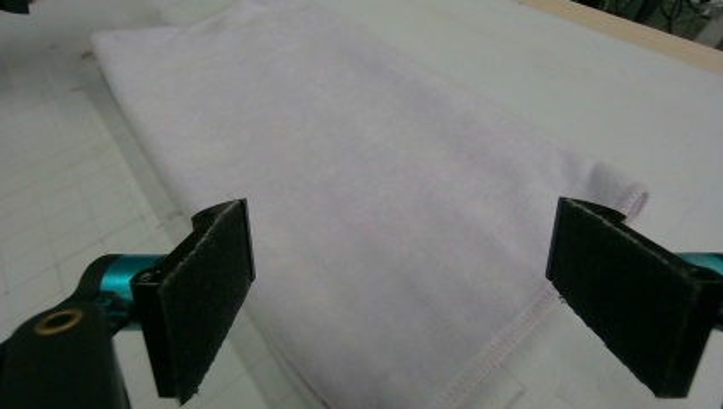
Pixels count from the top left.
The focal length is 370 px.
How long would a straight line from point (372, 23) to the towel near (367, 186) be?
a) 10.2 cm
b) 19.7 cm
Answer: b
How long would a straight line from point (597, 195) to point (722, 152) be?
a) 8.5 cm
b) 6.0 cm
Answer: a
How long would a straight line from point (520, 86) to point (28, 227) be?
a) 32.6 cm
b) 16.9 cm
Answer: a
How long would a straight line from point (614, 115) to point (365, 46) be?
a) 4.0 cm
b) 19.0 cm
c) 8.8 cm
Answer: b
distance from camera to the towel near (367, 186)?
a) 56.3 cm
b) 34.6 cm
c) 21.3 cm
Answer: c
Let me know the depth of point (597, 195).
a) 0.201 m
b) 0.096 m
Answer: a
